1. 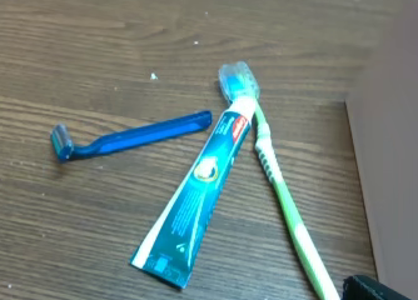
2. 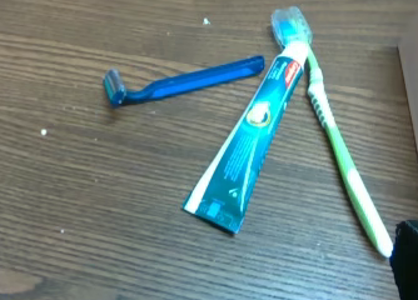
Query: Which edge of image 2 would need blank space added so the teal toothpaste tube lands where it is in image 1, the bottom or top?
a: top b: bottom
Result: a
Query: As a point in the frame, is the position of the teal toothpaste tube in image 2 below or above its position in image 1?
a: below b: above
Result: b
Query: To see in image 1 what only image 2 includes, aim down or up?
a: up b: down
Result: b
